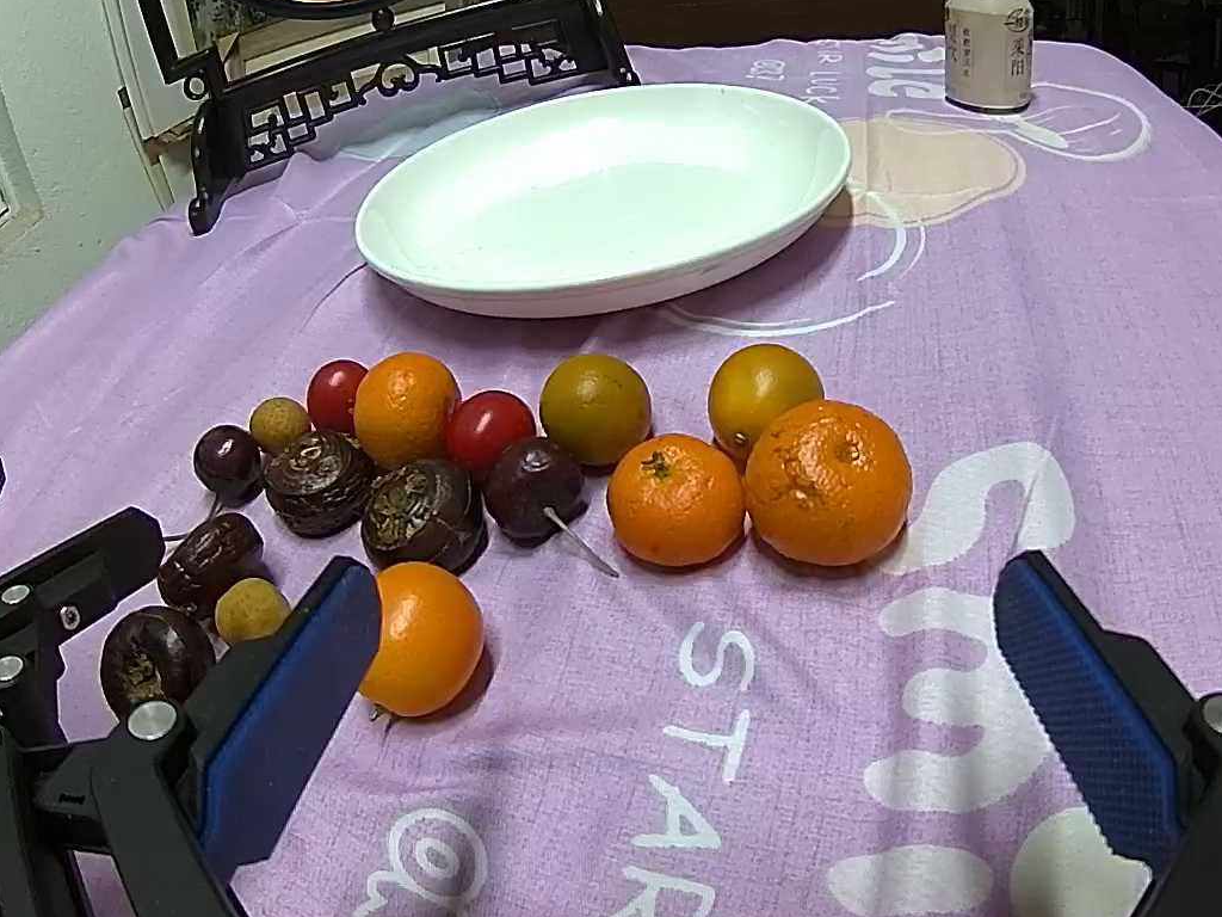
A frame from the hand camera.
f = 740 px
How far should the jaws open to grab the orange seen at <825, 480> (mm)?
43 mm
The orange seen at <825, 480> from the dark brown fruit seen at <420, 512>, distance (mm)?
114 mm
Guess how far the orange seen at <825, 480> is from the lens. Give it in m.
0.178 m
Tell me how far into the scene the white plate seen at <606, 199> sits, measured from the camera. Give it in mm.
394 mm
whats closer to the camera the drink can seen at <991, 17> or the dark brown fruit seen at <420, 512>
the dark brown fruit
